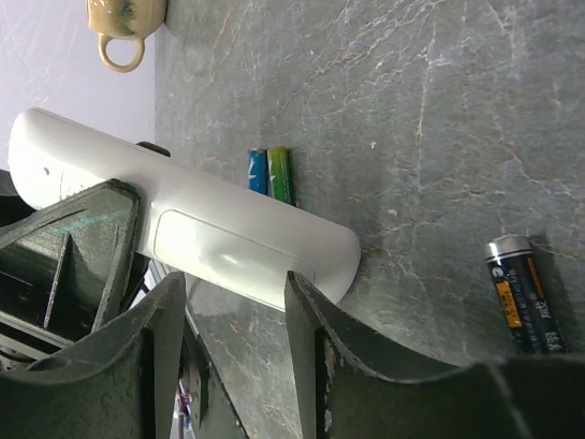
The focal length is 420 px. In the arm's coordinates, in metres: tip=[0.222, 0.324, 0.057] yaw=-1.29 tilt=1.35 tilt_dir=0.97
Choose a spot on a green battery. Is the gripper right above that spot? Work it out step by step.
Green battery: pixel (282, 186)
Spot straight below the gripper: (262, 279)
Offset right in the image: about -0.049 m (measured in the arm's xy plane; from this camera angle, the point appears right of the landing spot)
Offset up in the image: about 0.038 m
Image right, in the arm's axes = (cos(yaw), sin(yaw)) = (cos(-1.29), sin(-1.29)) = (0.277, -0.961)
Image up, in the arm's axes = (-sin(yaw), cos(yaw)) = (0.961, 0.277)
Move = offset right * image right + offset up * image up = -0.049 * (0.277, -0.961) + 0.038 * (0.961, 0.277) = (0.023, 0.058) m
Target = tip + move = (0.222, 0.324) + (0.023, 0.058) = (0.245, 0.382) m
Distance to move = sqrt(0.023^2 + 0.058^2) = 0.062 m
Lined up (within 0.02 m)? 0.062 >= 0.02, so no
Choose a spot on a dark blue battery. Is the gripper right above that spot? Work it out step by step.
Dark blue battery: pixel (257, 155)
Spot straight below the gripper: (262, 279)
Offset right in the image: about -0.079 m
Offset up in the image: about 0.058 m
Image right, in the arm's axes = (cos(yaw), sin(yaw)) = (cos(-1.29), sin(-1.29)) = (0.277, -0.961)
Image up, in the arm's axes = (-sin(yaw), cos(yaw)) = (0.961, 0.277)
Move = offset right * image right + offset up * image up = -0.079 * (0.277, -0.961) + 0.058 * (0.961, 0.277) = (0.034, 0.092) m
Target = tip + move = (0.222, 0.324) + (0.034, 0.092) = (0.256, 0.416) m
Distance to move = sqrt(0.034^2 + 0.092^2) = 0.098 m
Lined up (within 0.02 m)? 0.098 >= 0.02, so no
